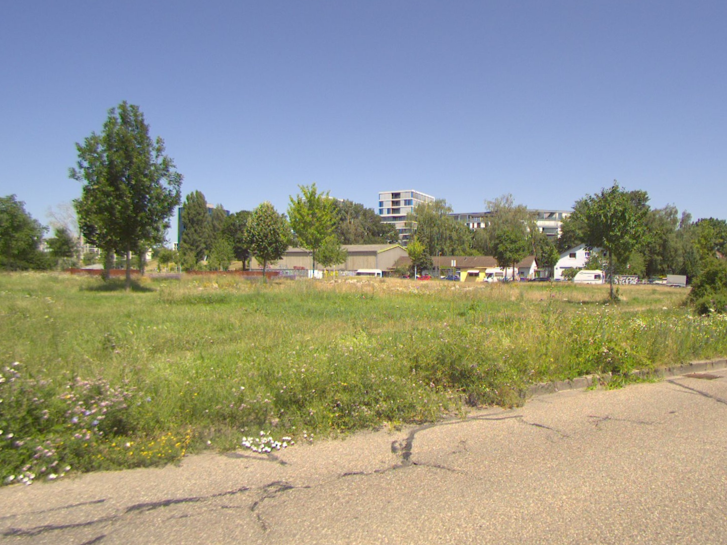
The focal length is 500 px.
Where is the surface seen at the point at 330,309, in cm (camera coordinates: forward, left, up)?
(1504, 100, -109)

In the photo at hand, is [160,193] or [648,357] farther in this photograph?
[160,193]

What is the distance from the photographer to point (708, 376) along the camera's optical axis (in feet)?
23.9

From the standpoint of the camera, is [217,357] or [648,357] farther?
[648,357]

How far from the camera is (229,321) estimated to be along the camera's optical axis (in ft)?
35.1

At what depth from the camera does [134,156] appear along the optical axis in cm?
2436

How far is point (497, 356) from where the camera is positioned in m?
6.54

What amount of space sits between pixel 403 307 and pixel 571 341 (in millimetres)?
8398

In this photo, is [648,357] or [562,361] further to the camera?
[648,357]

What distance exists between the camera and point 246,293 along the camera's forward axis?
1992cm

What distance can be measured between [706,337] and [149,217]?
1006 inches

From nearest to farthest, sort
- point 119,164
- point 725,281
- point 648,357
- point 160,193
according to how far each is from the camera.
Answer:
point 648,357, point 725,281, point 119,164, point 160,193

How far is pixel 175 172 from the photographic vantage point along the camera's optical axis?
2745cm

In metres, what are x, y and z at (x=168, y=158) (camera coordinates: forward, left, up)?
(27.63, 10.61, 6.02)

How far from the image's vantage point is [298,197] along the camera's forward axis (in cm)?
3433

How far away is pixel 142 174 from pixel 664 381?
25.0m

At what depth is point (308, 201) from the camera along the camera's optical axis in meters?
34.1

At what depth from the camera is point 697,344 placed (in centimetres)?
887

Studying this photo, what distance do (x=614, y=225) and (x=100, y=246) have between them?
116 ft

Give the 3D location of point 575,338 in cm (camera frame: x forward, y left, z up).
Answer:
(768, -335, -101)

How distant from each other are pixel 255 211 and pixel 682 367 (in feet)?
143

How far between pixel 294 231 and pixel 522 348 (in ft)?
96.7

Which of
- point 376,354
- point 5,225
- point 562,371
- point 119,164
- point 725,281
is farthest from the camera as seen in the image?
point 5,225
